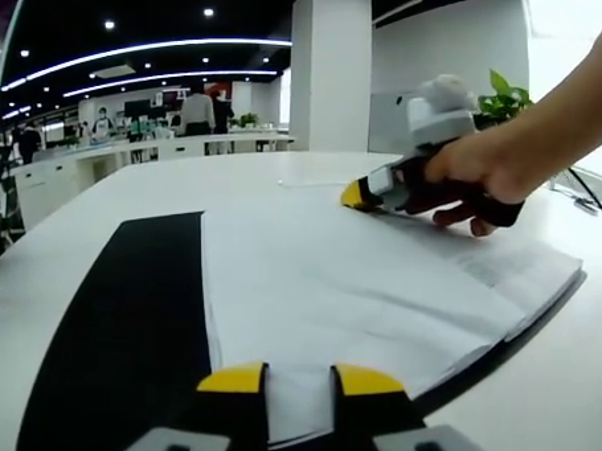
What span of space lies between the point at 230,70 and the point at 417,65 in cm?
453.1

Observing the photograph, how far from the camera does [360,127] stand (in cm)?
292.9

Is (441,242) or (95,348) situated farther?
(441,242)

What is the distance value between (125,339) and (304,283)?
12.5cm

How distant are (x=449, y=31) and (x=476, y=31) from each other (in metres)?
0.413

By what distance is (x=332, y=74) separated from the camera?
2.597m

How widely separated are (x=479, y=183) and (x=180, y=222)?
0.317 metres

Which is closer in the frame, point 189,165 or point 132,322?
point 132,322

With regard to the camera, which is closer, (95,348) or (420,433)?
(420,433)

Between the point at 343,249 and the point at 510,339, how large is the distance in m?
0.153

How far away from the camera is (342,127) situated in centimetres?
284.8

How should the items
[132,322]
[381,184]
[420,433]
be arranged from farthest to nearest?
[381,184] > [132,322] > [420,433]

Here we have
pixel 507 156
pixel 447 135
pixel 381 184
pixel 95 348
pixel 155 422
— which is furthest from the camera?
pixel 381 184

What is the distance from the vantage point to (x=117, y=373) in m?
0.105

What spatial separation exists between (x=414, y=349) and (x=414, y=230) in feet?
0.551

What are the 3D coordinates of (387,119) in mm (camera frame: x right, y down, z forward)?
(1105, -1375, 3300)

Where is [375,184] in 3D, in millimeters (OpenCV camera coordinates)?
(78, -43, 283)

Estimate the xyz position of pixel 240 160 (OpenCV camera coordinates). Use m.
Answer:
(-0.186, -0.200, 0.825)

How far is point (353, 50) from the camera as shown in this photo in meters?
2.561

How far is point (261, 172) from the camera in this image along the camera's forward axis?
62.0 cm

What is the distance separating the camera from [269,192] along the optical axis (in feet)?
1.468

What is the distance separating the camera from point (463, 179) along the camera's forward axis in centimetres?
21.6

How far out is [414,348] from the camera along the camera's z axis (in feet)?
0.414
